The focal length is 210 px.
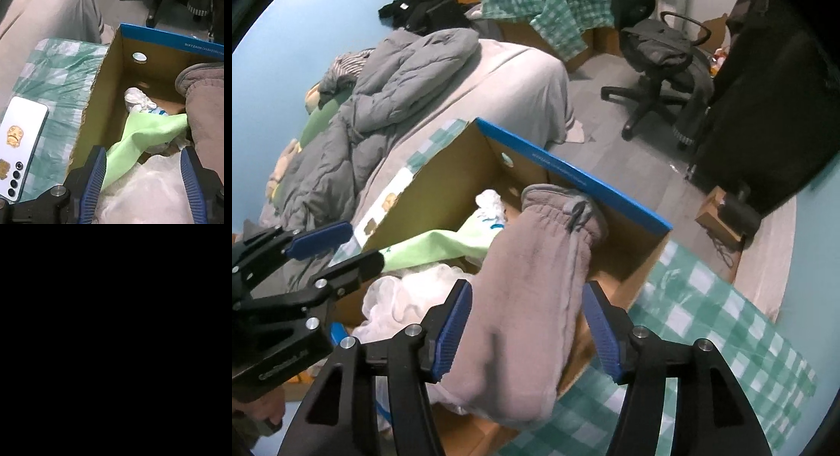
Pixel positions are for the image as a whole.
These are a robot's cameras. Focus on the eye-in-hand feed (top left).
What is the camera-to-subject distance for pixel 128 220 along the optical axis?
0.15 meters

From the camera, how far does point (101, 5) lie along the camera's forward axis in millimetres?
1373

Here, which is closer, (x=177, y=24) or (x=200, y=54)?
(x=200, y=54)

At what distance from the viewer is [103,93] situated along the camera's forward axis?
24.6 centimetres

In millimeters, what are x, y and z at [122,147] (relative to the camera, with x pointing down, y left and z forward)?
(35, -10, 205)

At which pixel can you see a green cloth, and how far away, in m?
(143, 140), 0.221 m

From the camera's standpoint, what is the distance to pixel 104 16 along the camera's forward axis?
52.35 inches

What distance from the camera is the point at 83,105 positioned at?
326 mm

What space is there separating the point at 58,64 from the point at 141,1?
125.6 cm

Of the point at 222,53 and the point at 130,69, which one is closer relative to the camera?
the point at 222,53

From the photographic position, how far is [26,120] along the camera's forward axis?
0.32m

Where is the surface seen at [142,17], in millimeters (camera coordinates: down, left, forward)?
(-633, -195, 1300)

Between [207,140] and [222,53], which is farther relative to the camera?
[222,53]

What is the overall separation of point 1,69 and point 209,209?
0.78 meters

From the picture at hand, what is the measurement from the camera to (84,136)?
0.21 meters

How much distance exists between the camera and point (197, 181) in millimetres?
84

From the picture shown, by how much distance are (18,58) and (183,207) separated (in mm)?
724

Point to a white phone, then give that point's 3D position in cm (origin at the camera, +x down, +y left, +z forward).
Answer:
[17, 146], at (5.6, 14.8, 30.4)

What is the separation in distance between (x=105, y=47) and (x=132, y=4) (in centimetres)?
118.5
